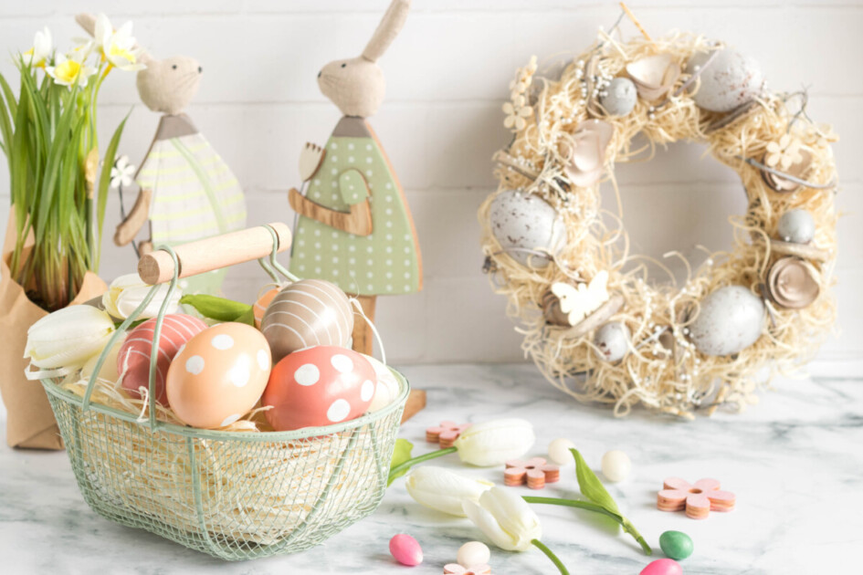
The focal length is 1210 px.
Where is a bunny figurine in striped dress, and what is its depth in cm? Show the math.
Position in the image: (177, 168)
Endpoints: (89, 15), (205, 291)
Span in pixels = sqrt((205 - 89)**2 + (291 - 15)**2) = 299 px
Real span ~ 20.6 cm
Depth = focal length * real span / span in pixels = 1210 * 20.6 / 299 = 83.4 cm
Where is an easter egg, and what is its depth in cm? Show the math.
Position in the image: (319, 388)
Endpoints: (262, 403), (373, 372)
Span in pixels = sqrt((373 - 262)**2 + (403 - 372)**2) = 115 px
Real span ~ 5.7 cm
Depth = focal length * real span / span in pixels = 1210 * 5.7 / 115 = 60.0 cm
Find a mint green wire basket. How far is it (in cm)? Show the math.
Position in the image: (226, 470)
Endpoints: (67, 448), (384, 489)
Span in pixels = sqrt((384 - 67)**2 + (489 - 448)**2) = 320 px
Real span ~ 16.3 cm
Depth = focal length * real span / span in pixels = 1210 * 16.3 / 320 = 61.6 cm
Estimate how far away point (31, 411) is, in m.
0.765
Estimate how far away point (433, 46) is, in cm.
88.8
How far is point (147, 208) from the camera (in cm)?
83.4
